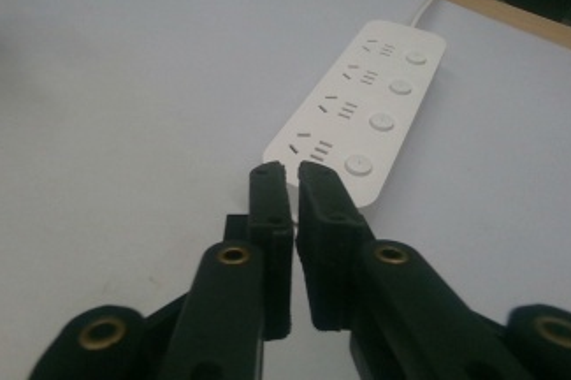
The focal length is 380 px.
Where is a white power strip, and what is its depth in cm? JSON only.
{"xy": [343, 132], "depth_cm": 22.6}
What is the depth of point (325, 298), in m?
0.07
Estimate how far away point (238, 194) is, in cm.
23.4
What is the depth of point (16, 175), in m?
0.24
